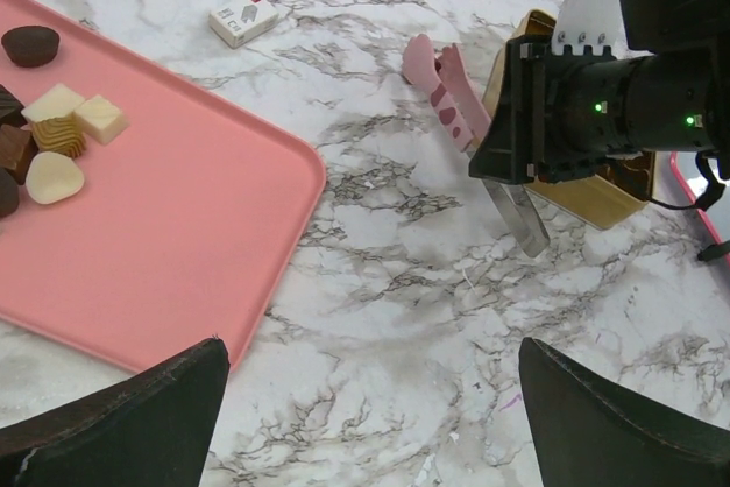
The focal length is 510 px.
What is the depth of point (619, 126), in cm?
30.5
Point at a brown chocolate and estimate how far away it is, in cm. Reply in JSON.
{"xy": [12, 150], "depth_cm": 32.7}
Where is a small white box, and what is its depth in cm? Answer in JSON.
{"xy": [241, 28], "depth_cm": 43.5}
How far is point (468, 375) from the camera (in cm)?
41.4
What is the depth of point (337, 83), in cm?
47.1
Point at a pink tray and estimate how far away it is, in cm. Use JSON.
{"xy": [135, 268], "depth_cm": 34.5}
